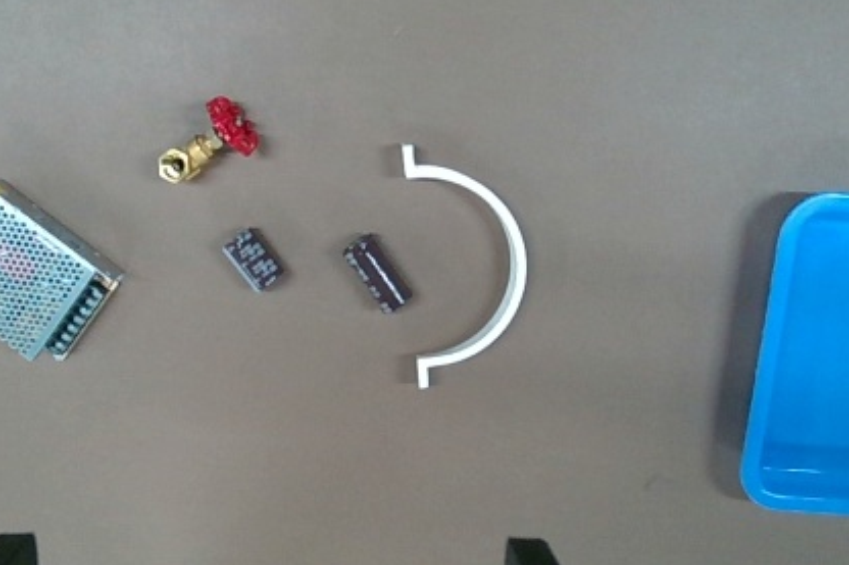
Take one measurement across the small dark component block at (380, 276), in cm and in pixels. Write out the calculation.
True span ≈ 6.5 cm
Opposite edges: (355, 239), (401, 307)
Apparent span = √((401 - 355)² + (307 - 239)²) = 82 px
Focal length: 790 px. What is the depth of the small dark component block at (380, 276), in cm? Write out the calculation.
Depth = focal length · true span / apparent span = 790 · 6.5 / 82 = 62.6 cm
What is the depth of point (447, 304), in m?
0.660
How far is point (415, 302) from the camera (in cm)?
66.0
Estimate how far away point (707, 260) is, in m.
0.644
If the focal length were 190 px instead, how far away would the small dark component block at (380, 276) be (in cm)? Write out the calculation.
Depth = focal length · true span / apparent span = 190 · 6.5 / 82 = 15.1 cm
